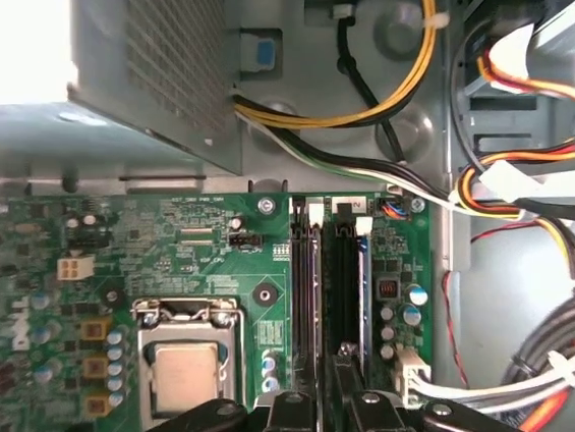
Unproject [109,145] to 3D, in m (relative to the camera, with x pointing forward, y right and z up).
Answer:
(0.098, -0.043, 0.017)

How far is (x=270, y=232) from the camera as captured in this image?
0.196 metres

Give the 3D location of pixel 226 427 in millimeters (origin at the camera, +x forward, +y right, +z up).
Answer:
(92, -14, -48)

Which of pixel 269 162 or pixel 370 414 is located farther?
pixel 269 162

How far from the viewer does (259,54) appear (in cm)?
20.3

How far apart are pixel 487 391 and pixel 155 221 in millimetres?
161

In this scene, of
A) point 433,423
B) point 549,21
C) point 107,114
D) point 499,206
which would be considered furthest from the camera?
point 499,206

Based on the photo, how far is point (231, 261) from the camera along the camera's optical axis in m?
0.197

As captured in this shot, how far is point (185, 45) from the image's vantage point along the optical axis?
4.31 inches

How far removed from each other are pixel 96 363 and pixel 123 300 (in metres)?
0.032

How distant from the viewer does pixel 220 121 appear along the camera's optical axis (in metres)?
0.154

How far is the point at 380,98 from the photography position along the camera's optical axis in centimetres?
20.1

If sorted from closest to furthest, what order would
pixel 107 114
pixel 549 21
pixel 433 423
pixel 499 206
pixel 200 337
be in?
pixel 107 114 → pixel 433 423 → pixel 549 21 → pixel 499 206 → pixel 200 337

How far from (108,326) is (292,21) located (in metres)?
0.175

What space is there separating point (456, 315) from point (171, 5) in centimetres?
18.7

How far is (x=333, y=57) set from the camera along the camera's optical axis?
0.202 meters

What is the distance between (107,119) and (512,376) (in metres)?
0.162

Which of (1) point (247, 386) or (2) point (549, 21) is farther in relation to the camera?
(1) point (247, 386)

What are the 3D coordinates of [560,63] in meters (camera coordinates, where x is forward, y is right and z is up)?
(0.144, 0.100, 0.056)

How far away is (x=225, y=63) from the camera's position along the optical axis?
0.165 meters

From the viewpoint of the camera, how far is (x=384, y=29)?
0.658ft

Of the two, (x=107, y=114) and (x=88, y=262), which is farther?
(x=88, y=262)

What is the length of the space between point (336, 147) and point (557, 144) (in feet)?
0.358
